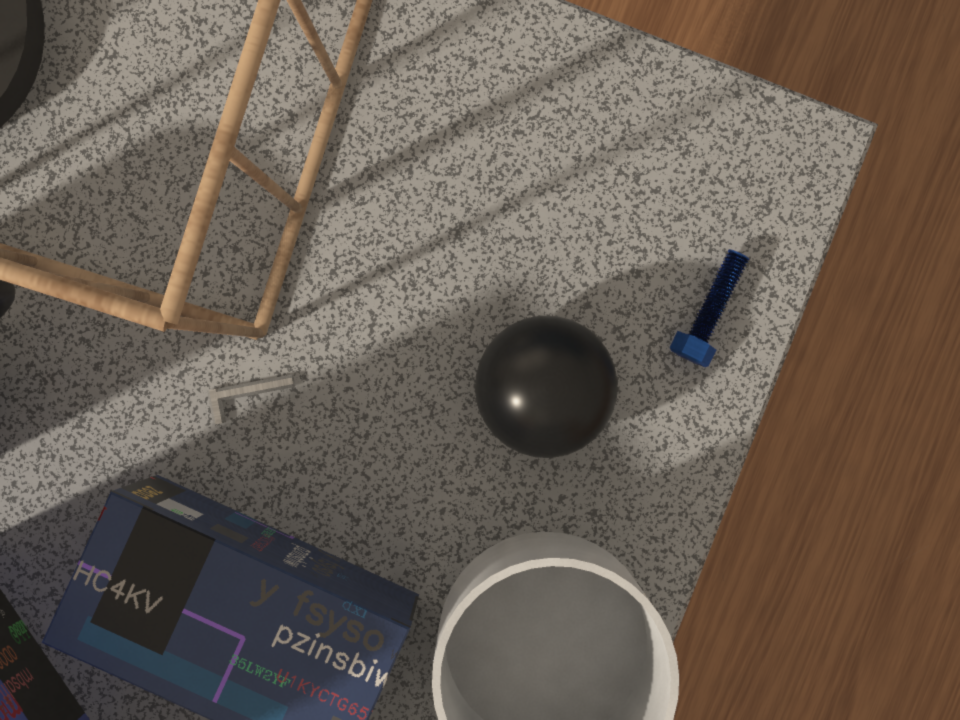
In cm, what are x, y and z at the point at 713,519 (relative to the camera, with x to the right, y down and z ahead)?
(9.7, 6.7, 61.3)

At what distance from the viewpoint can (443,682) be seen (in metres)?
0.557

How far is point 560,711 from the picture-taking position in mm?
609

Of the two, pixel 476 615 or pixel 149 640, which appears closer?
pixel 149 640

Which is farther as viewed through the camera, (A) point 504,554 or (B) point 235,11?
(B) point 235,11

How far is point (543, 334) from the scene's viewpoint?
56.5 centimetres

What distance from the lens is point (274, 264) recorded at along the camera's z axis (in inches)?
23.87

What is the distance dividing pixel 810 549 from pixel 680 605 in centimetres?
89.6

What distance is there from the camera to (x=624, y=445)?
61.3cm

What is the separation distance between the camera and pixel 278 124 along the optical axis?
2.010ft

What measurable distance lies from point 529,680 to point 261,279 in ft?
0.658

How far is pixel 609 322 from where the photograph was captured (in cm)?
61.3

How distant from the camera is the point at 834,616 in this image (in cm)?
147.0

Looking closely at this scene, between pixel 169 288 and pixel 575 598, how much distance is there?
253 mm

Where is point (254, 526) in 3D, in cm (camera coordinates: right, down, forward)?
(-9.1, 6.7, 59.5)

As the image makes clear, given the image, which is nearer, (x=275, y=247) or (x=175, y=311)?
(x=175, y=311)

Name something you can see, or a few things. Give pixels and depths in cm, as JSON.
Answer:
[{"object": "ball", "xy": [546, 386], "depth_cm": 55.6}, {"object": "box", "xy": [228, 611], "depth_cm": 53.3}]

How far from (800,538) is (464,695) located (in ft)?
3.025
